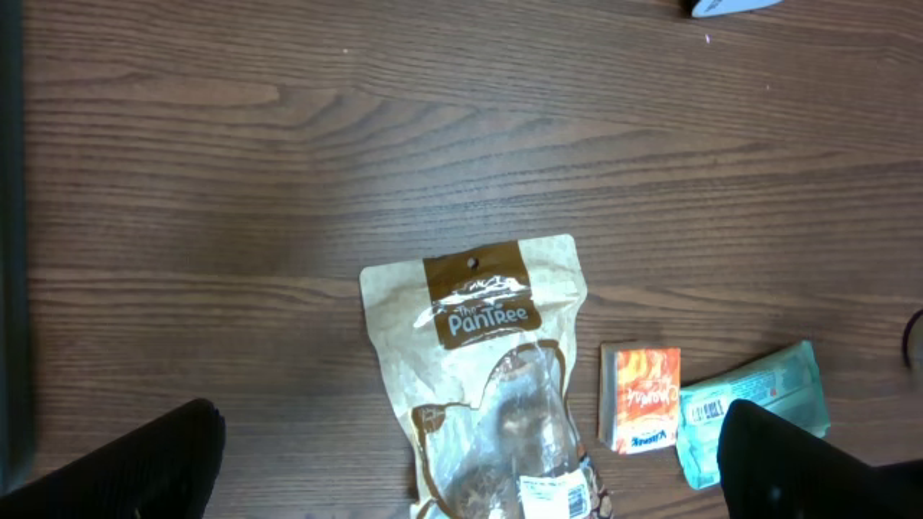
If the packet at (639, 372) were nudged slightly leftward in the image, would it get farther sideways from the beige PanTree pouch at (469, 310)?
No
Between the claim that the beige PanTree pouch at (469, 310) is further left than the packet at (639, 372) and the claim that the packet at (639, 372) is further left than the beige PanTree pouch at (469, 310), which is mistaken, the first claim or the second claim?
The second claim
